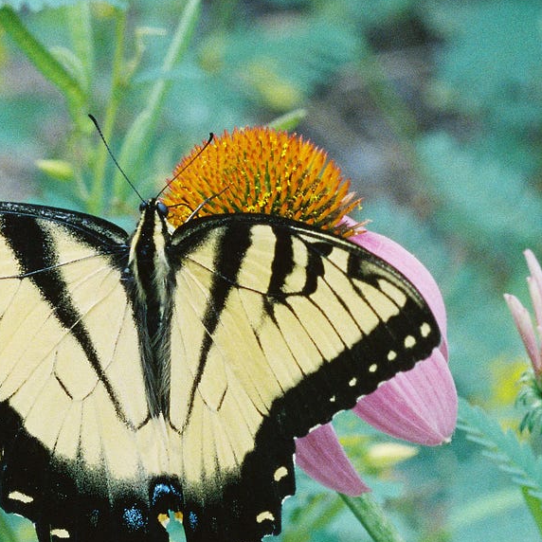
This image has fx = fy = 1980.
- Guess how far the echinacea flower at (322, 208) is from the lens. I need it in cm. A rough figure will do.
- I'd say 28 cm.
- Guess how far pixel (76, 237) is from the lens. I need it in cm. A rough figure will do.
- I'd say 28 cm.
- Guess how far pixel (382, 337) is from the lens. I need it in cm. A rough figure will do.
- I'd say 25 cm.
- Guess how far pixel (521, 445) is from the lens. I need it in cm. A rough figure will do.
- I'd say 26 cm.
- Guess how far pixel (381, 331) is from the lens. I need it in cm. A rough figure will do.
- I'd say 25 cm.
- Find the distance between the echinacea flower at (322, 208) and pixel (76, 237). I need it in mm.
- It comes to 36 mm.
